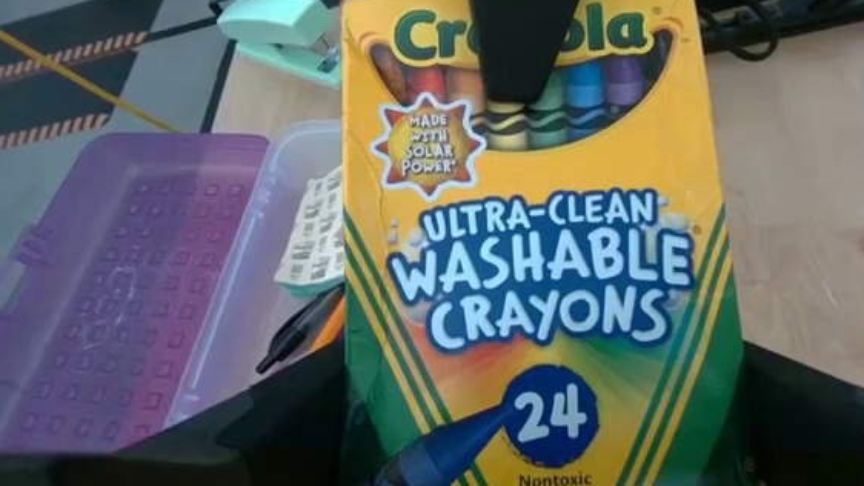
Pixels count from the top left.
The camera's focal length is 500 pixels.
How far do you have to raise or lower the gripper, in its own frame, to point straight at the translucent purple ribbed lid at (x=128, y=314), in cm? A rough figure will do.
Move the gripper 7 centimeters down.
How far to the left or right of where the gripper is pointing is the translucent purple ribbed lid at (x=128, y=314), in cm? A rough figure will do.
My estimate is 22 centimeters to the left.
